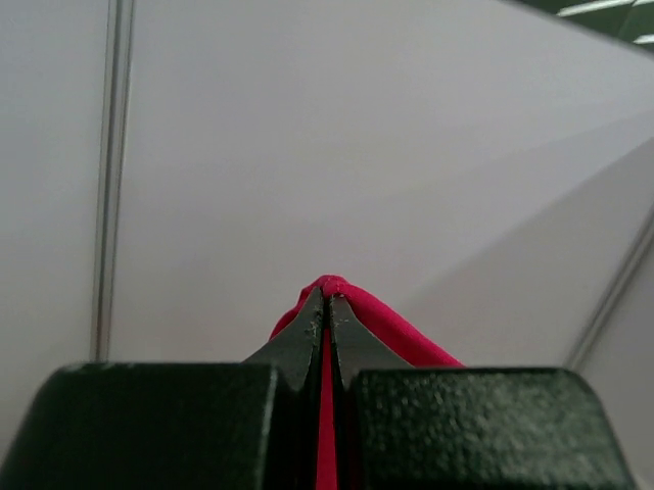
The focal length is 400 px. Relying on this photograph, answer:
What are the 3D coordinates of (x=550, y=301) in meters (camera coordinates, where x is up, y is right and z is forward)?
(-0.136, 0.560, 1.010)

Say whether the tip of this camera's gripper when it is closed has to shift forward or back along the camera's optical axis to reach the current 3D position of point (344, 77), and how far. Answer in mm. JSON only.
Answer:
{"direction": "forward", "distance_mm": 577}

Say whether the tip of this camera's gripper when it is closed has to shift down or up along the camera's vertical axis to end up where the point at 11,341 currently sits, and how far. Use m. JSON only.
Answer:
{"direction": "down", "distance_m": 0.145}

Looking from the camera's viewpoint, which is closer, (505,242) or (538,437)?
(538,437)

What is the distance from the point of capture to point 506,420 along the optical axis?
32 millimetres

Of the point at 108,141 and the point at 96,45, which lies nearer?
the point at 96,45

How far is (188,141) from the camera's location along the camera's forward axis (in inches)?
29.03

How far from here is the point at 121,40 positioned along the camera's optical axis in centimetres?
64.8

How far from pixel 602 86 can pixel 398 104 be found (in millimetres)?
427

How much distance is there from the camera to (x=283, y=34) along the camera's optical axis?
26.96 inches

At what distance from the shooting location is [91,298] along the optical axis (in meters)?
0.794

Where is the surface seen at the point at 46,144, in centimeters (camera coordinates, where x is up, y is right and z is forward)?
(16.4, -45.0, 62.5)

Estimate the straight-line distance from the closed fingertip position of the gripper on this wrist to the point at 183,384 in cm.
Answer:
11.6

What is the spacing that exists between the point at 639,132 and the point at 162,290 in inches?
42.63

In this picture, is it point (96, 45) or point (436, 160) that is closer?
point (96, 45)

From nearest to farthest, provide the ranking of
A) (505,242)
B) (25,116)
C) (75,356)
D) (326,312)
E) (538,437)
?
(538,437)
(326,312)
(25,116)
(75,356)
(505,242)

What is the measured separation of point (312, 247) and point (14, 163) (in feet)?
1.735

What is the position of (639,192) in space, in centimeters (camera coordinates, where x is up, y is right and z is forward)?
(13.0, 71.6, 91.6)

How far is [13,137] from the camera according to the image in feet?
1.958

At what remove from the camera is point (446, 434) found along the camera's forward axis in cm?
3.1

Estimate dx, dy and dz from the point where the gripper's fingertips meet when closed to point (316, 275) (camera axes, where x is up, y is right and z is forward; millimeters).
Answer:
(-42, -30, 740)

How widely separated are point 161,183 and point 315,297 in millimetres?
720

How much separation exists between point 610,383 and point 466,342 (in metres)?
0.376

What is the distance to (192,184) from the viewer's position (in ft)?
2.533

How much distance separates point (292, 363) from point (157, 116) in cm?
74.8

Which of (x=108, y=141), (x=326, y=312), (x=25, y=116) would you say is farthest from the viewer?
(x=108, y=141)

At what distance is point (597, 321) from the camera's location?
1.046m
